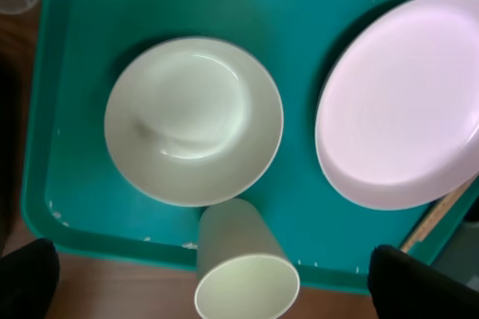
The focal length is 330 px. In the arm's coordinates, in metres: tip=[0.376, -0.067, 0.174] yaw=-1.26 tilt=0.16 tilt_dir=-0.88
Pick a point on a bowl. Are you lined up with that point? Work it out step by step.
Bowl: at (193, 119)
Going straight down, the gripper lands at: (181, 99)
Offset right in the image ~ 0.008 m
Offset up in the image ~ -0.017 m
Image right, in the arm's axes = (cos(yaw), sin(yaw)) = (cos(-1.26), sin(-1.26)) = (0.306, -0.952)
Image up, in the arm's axes = (-sin(yaw), cos(yaw)) = (0.952, 0.306)
Move = offset right * image right + offset up * image up = 0.008 * (0.306, -0.952) + (-0.017) * (0.952, 0.306) = (-0.014, -0.013) m
New position = tip + move = (0.376, -0.067) + (-0.014, -0.013) = (0.362, -0.080) m
Distance to move = sqrt((-0.014)**2 + (-0.013)**2) = 0.019 m
Lined up (within 0.02 m)? 0.019 < 0.02, so yes
